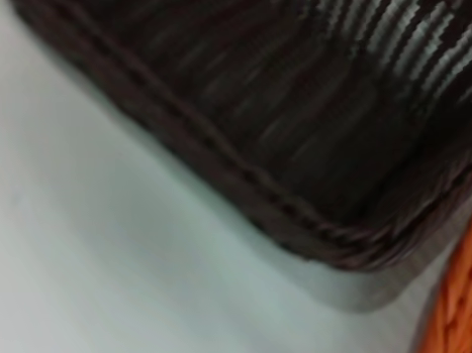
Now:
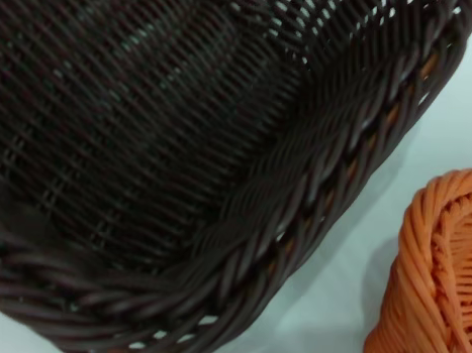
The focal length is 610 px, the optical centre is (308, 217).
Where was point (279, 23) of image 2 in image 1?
[408, 89]
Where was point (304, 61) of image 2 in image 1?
[426, 115]
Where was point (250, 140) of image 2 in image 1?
[387, 168]
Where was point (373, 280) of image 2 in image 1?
out of view
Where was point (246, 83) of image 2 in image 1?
[384, 129]
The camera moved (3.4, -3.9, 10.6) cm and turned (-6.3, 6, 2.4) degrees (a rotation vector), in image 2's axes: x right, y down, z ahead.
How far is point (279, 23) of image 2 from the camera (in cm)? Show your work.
In image 1: (408, 89)
Lens distortion: small
Corrected for the turn = (408, 89) rotated by (6.3, -6, -2.4) degrees = (338, 16)
Shift in x = 338 - 279 = 59 px
Pixels from centre = 338 - 308 = 30 px
Depth = (focal length * move right - pixels from centre * move ahead) / shift = (610 * 3.4 - 30 * 10.6) / 59 = (2074 - 318) / 59 = 1756 / 59 = 29.8 cm
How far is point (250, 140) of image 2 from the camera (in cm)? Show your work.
In image 1: (387, 168)
Lens distortion: small
Corrected for the turn = (387, 168) rotated by (6.3, -6, -2.4) degrees = (320, 98)
Shift in x = 320 - 250 = 70 px
Pixels from centre = 320 - 308 = 12 px
Depth = (focal length * move right - pixels from centre * move ahead) / shift = (610 * 3.4 - 12 * 10.6) / 70 = (2074 - 127.2) / 70 = 1946.8 / 70 = 27.8 cm
